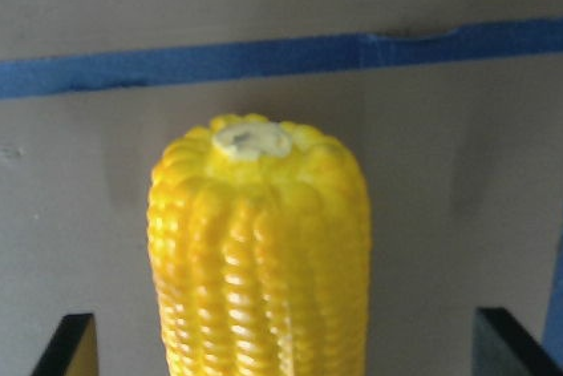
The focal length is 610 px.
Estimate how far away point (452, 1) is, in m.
0.15
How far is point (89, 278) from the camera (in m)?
0.18
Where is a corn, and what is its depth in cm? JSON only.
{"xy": [259, 205], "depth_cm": 12.5}
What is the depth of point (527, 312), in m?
0.20
